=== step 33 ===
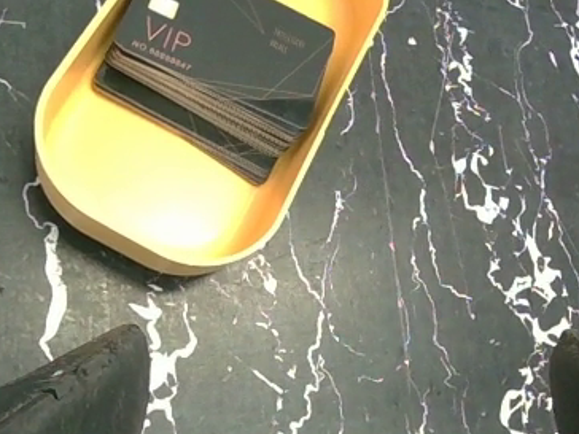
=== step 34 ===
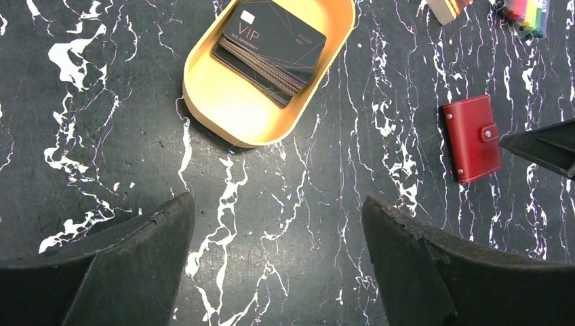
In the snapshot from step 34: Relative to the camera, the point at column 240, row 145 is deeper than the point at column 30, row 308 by 21 cm.
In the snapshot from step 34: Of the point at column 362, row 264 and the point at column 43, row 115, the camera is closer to the point at column 43, row 115.
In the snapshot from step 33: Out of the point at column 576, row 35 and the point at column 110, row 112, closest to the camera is the point at column 110, row 112.
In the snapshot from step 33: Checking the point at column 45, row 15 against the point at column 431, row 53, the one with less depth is the point at column 45, row 15.
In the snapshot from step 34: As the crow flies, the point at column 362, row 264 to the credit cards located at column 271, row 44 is 25 cm.
